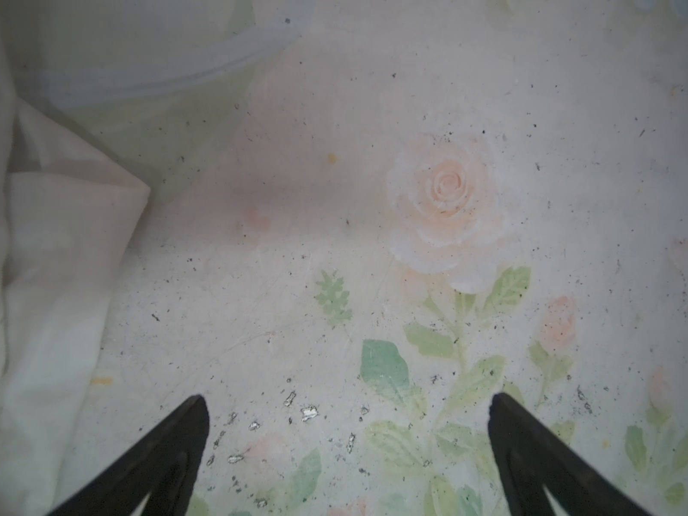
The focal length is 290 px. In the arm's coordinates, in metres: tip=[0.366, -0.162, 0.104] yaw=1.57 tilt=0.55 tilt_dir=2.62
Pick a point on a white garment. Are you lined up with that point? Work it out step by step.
White garment: at (15, 267)
Where the gripper would land: (305, 337)
Gap right in the picture ≈ -0.138 m
Gap up in the picture ≈ 0.043 m
Picture right, in the arm's axes = (cos(yaw), sin(yaw)) = (cos(1.57), sin(1.57)) = (0.001, 1.000)
Picture up, in the arm's axes = (-sin(yaw), cos(yaw)) = (-1.000, 0.001)
Move = gap right * picture right + gap up * picture up = -0.138 * (0.001, 1.000) + 0.043 * (-1.000, 0.001) = (-0.043, -0.138) m
Target = tip + move = (0.366, -0.162) + (-0.043, -0.138) = (0.323, -0.300) m
Distance to move = sqrt((-0.043)^2 + (-0.138)^2) = 0.145 m
Lined up (within 0.02 m)? 0.145 >= 0.02, so no
